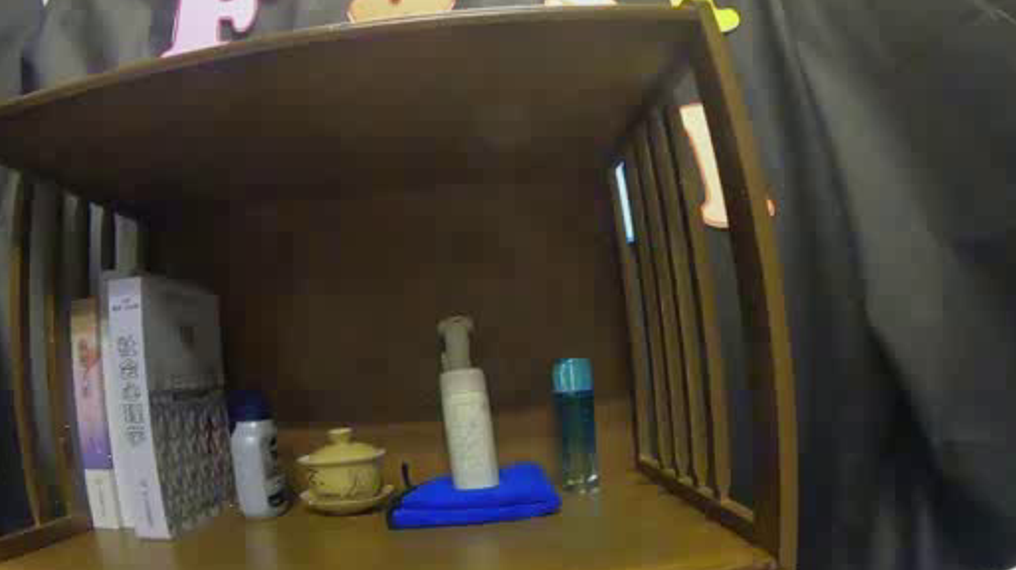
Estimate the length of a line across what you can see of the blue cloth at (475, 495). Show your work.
Real size ≈ 13.0 cm
Endpoints: (394, 506), (552, 486)
Size in the image = √((552 − 394)² + (506 − 486)²) = 159 px
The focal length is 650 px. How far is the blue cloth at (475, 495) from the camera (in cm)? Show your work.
Depth = focal length × real size / size in the image = 650 × 13.0 / 159 = 53.1 cm
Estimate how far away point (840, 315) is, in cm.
105.7
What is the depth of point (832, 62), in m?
1.04
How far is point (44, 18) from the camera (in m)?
1.07
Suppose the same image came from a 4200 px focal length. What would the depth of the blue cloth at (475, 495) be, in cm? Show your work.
Depth = focal length × real size / size in the image = 4200 × 13.0 / 159 = 343.4 cm
